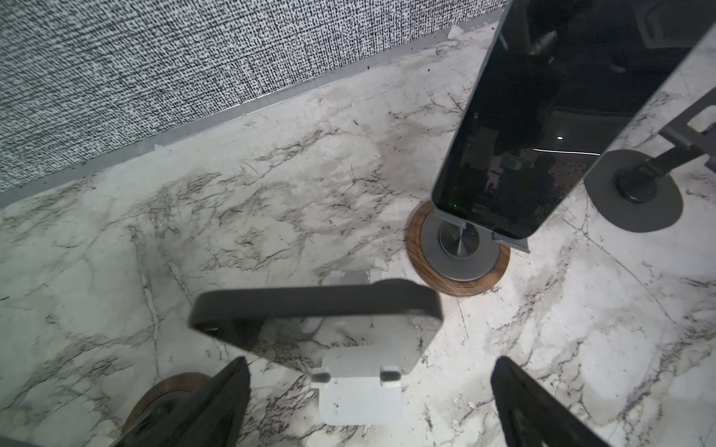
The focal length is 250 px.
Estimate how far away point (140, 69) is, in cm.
27.4
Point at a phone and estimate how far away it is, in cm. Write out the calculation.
Pixel: (580, 59)
Edge pixels: (495, 36), (615, 137)
Size in the image = √((615 - 495)² + (137 - 36)²) = 157 px
Physical size ≈ 7.3 cm
Depth = focal length · physical size / size in the image = 250 · 7.3 / 157 = 11.6 cm
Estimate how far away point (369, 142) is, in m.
0.28
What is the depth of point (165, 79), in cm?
28.9
